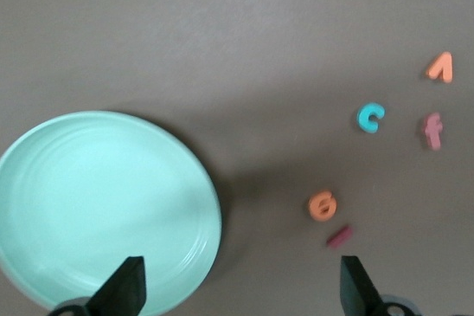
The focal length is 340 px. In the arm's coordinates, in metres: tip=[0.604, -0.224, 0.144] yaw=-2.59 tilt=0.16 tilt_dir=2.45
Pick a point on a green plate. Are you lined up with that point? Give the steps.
Green plate: pixel (95, 189)
Going straight down, the gripper lands at: (245, 166)
Gap right in the picture ≈ -0.136 m
Gap up in the picture ≈ -0.014 m
Picture right, in the arm's axes = (cos(yaw), sin(yaw)) = (cos(-2.59), sin(-2.59)) = (-0.852, -0.524)
Picture up, in the arm's axes = (-sin(yaw), cos(yaw)) = (0.524, -0.852)
Move = gap right · picture right + gap up · picture up = -0.136 · (-0.852, -0.524) + (-0.014) · (0.524, -0.852) = (0.109, 0.083) m
Target = tip + move = (0.604, -0.224) + (0.109, 0.083) = (0.713, -0.141) m
Length of the move = √(0.109² + 0.083²) = 0.137 m
Lined up (within 0.02 m)? 0.137 ≥ 0.02, so no
